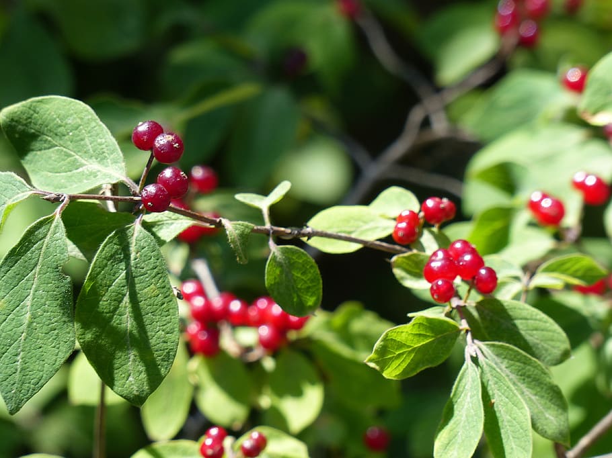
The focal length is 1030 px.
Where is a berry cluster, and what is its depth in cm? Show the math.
Pixel: (235, 316)
Opposite edges: (192, 313), (303, 326)
Span in pixels = sqrt((303 - 192)^2 + (326 - 313)^2) = 112 px
Physical span: about 3.3 cm
Depth = focal length * physical span / span in pixels = 1030 * 3.3 / 112 = 30.3 cm
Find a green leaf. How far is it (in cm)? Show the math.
Pixel: (129, 314)
Opposite edges: (126, 227), (132, 403)
Span in pixels = sqrt((132 - 126)^2 + (403 - 227)^2) = 176 px
Physical span: about 3.7 cm
Depth = focal length * physical span / span in pixels = 1030 * 3.7 / 176 = 21.7 cm
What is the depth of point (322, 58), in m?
0.414
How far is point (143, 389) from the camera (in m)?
0.211
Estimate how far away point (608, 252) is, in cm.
35.5
